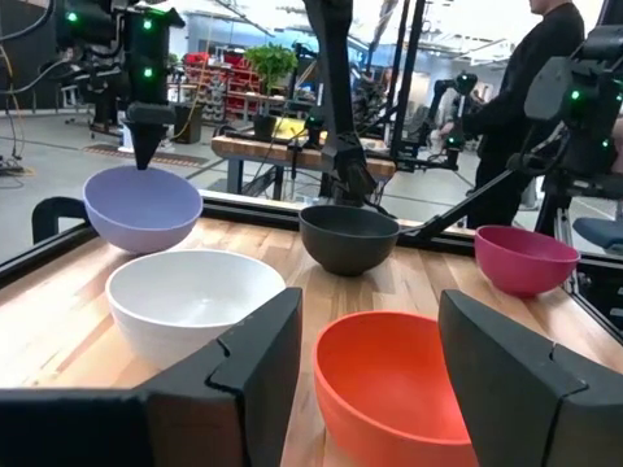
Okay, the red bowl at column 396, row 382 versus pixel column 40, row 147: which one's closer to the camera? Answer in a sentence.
Measured from the camera, the closer of the red bowl at column 396, row 382 and pixel column 40, row 147 is the red bowl at column 396, row 382.
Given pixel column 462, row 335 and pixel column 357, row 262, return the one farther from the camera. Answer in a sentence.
As for pixel column 462, row 335 and pixel column 357, row 262, the farther away is pixel column 357, row 262.
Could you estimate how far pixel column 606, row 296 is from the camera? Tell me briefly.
The depth at pixel column 606, row 296 is 74.7 centimeters.
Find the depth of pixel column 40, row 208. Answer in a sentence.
Relative to the camera, pixel column 40, row 208 sits at a depth of 63.4 centimeters.
